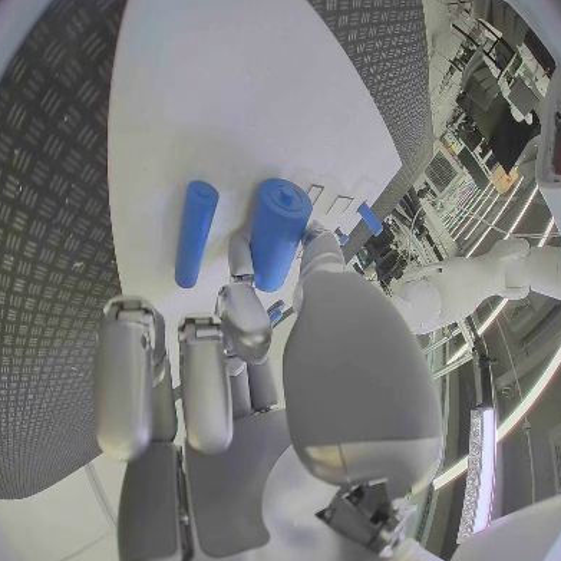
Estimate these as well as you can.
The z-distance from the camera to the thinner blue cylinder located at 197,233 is 7.8cm.
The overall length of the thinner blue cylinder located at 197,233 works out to 4.8cm.
